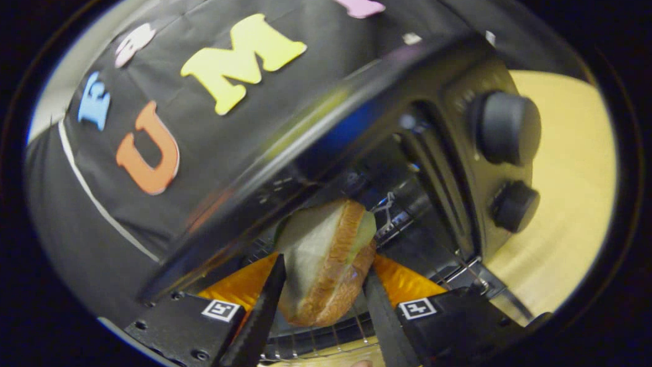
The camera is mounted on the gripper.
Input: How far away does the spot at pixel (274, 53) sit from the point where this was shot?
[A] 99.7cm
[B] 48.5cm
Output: B
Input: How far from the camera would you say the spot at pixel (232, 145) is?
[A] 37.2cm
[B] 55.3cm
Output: B
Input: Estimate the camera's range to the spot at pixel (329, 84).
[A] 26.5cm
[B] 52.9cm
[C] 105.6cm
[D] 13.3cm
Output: B
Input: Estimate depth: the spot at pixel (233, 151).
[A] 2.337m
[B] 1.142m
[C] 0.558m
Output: C
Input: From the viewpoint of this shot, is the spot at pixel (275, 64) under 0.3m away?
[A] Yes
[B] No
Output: B
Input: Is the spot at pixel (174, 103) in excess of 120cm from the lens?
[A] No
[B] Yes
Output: A
